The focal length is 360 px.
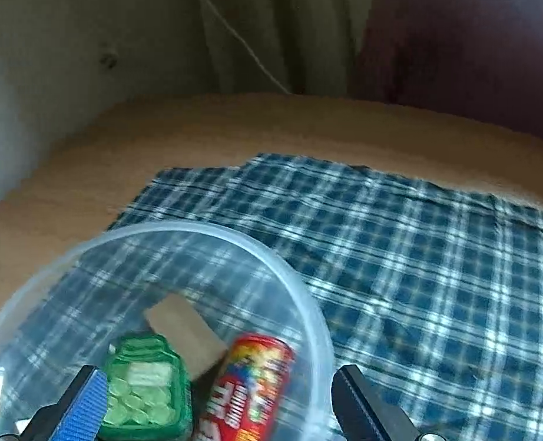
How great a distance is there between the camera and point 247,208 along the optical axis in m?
0.268

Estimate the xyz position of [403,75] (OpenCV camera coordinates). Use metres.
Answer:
(0.192, -0.209, 0.462)

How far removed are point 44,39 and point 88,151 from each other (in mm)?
226

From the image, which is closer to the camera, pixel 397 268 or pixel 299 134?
pixel 397 268

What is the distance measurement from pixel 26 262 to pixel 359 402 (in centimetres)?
28.9

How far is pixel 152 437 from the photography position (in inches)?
4.57

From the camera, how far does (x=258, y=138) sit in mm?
358

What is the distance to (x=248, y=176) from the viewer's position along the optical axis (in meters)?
0.301

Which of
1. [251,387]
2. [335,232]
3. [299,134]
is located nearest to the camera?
[251,387]

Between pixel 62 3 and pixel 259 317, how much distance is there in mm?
562

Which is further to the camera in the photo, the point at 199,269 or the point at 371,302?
the point at 199,269

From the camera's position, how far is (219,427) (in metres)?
0.120

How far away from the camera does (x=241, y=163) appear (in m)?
0.323

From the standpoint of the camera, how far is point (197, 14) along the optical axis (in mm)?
595

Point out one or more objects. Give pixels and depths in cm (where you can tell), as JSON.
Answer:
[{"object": "green jar-shaped tin", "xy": [146, 394], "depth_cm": 12.7}, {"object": "clear bowl", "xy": [297, 293]}]

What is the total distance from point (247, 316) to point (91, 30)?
551 millimetres

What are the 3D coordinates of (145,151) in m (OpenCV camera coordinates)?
(-0.135, -0.078, 0.373)

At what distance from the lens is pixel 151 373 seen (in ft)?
0.445
